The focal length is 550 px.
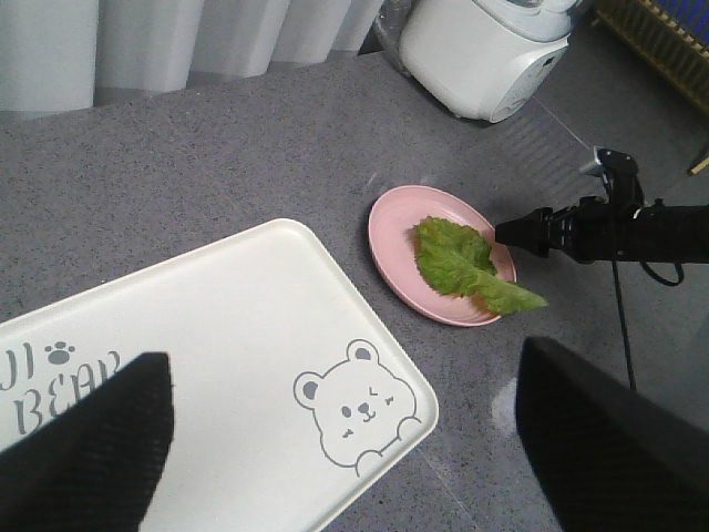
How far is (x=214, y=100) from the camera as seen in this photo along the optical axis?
27.14 inches

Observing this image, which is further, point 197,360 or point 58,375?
point 197,360

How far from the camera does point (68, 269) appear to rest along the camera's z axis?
18.89 inches

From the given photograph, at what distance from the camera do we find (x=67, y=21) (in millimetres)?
494

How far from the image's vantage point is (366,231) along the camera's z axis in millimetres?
647

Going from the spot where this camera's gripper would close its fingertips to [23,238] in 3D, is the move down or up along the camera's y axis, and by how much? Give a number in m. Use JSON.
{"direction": "up", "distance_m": 0.033}

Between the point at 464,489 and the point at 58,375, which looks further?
the point at 464,489

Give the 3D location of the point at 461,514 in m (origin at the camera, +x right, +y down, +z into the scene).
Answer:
(0.105, 0.241, 0.486)

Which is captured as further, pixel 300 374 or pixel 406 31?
pixel 406 31

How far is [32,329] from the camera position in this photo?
0.434 meters

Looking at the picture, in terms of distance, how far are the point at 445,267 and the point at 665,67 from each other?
92.1cm

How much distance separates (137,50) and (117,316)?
12.09 inches

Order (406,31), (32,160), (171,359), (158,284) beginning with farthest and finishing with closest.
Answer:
(406,31)
(32,160)
(158,284)
(171,359)

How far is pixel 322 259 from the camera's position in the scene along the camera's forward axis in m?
0.583

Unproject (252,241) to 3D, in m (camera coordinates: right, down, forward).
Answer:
(-0.094, -0.001, 0.565)

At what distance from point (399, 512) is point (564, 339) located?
0.324 metres

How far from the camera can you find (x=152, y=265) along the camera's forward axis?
513 millimetres

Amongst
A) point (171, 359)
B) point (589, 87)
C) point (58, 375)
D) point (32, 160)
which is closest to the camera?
point (58, 375)

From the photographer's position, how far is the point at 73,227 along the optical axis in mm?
507

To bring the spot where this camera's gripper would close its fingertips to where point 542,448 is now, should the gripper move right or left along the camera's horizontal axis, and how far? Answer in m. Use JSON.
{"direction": "right", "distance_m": 0.039}

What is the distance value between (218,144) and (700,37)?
1026 millimetres

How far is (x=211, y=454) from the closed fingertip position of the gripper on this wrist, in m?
0.355

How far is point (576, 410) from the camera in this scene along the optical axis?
0.094 metres

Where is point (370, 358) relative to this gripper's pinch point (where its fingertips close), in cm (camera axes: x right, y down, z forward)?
(2.7, 8.5, 41.9)

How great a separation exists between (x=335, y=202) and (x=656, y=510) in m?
0.593

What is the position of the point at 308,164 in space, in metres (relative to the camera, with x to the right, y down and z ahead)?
(-0.043, -0.097, 0.679)

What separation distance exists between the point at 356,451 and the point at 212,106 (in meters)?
0.441
